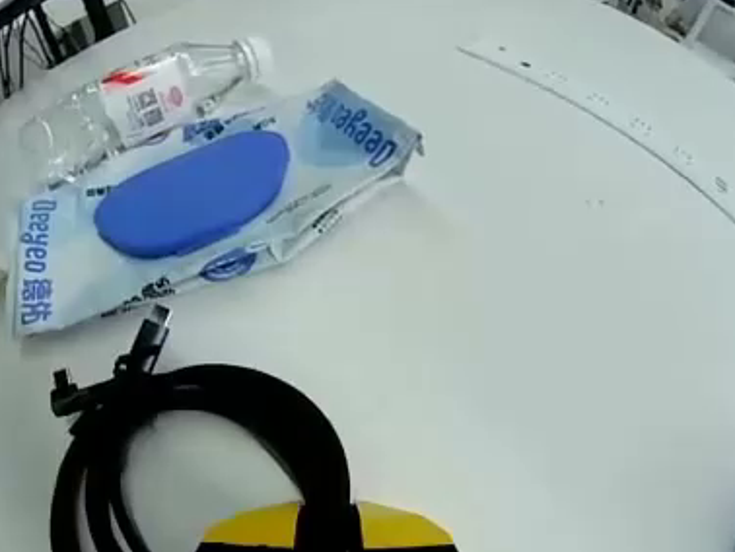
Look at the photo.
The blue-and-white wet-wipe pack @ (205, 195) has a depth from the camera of 7.4 in.
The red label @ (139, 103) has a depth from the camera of 8.0 in.
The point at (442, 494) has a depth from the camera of 4.7 in.
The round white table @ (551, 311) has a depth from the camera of 6.4 in.
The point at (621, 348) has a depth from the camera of 6.0 in.
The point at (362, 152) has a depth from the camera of 7.6 in.
